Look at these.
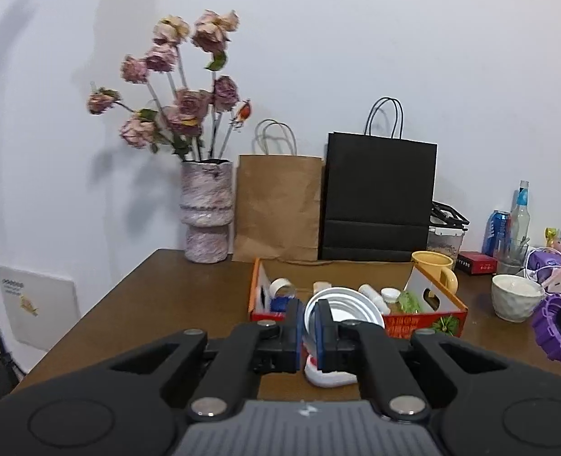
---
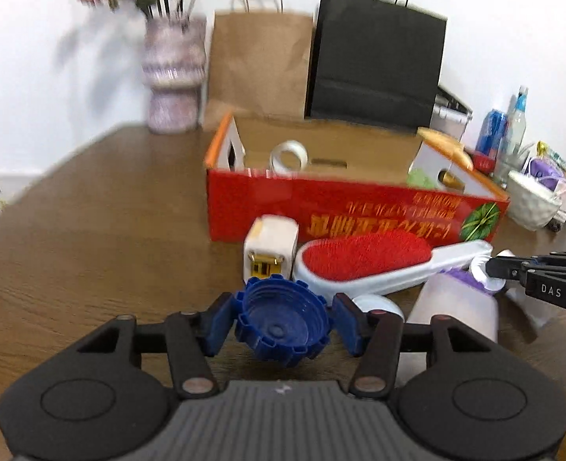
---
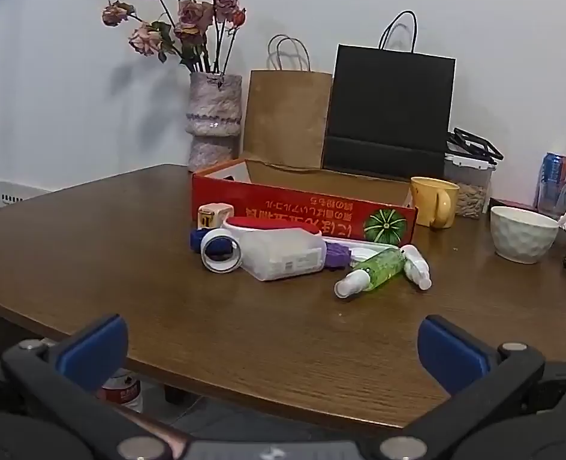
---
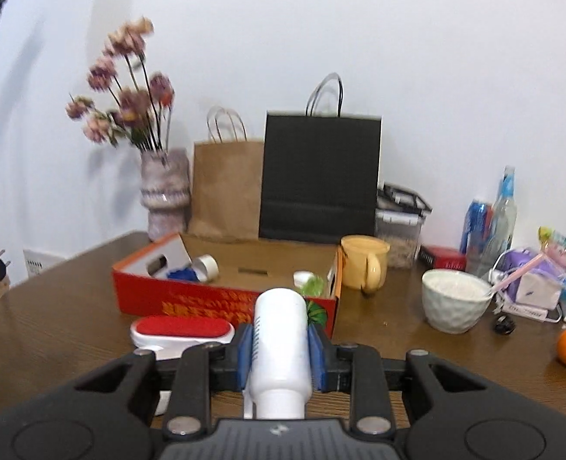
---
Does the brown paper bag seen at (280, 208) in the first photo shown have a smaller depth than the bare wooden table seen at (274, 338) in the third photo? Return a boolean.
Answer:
false
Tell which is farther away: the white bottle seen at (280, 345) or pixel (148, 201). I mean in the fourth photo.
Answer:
pixel (148, 201)
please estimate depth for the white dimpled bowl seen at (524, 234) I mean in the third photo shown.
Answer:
roughly 61.1 centimeters
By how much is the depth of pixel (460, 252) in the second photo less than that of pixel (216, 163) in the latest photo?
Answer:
54.4 centimeters
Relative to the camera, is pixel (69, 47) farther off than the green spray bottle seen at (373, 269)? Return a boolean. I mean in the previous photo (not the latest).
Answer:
true
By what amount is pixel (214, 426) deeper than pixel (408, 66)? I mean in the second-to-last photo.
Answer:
roughly 34.9 centimeters
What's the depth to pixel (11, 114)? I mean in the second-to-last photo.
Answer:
roughly 134.4 centimeters
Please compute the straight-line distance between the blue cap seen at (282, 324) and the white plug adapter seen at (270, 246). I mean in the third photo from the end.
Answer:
roughly 6.8 centimeters
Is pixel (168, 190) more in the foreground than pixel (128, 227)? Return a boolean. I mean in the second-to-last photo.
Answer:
false
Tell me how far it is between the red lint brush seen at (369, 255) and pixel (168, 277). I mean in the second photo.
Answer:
roughly 16.1 centimeters
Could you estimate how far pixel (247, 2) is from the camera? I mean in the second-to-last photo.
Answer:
roughly 102.6 centimeters
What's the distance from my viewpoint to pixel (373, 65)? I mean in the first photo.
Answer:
roughly 78.7 centimeters
